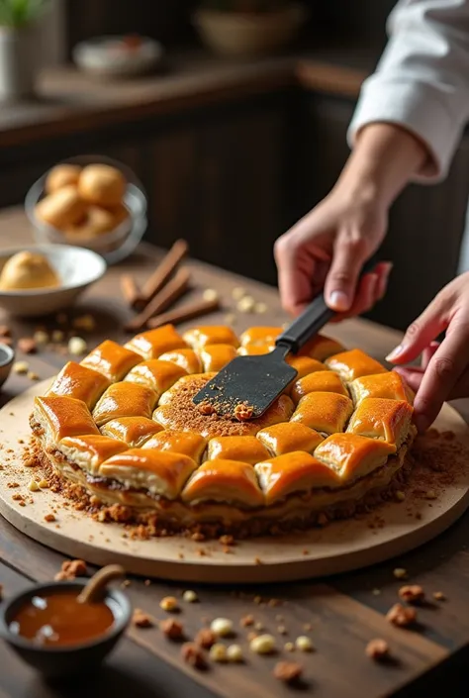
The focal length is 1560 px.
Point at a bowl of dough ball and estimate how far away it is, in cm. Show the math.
Location: (89, 207)
Endpoints: (27, 194), (145, 218)
Size in pixels = √((145 - 27)² + (218 - 194)²) = 120 px
True size ≈ 13.7 cm
Depth = focal length · true size / size in pixels = 1560 · 13.7 / 120 = 178.1 cm
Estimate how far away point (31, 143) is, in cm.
214.9
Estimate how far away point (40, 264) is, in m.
1.573
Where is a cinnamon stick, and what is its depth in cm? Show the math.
Location: (184, 313)
Endpoints: (148, 324), (219, 302)
Size in pixels = √((219 - 148)² + (324 - 302)²) = 74 px
True size ≈ 7.5 cm
Depth = focal length · true size / size in pixels = 1560 · 7.5 / 74 = 158.1 cm
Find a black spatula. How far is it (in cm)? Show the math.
Location: (266, 366)
Endpoints: (215, 410), (375, 263)
Size in pixels = √((375 - 215)² + (410 - 263)²) = 217 px
True size ≈ 18.5 cm
Depth = focal length · true size / size in pixels = 1560 · 18.5 / 217 = 133.0 cm
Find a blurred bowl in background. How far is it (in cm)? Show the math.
Location: (103, 241)
Endpoints: (25, 209), (146, 220)
Size in pixels = √((146 - 25)² + (220 - 209)²) = 121 px
True size ≈ 13.8 cm
Depth = focal length · true size / size in pixels = 1560 · 13.8 / 121 = 177.9 cm
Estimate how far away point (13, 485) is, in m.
1.251
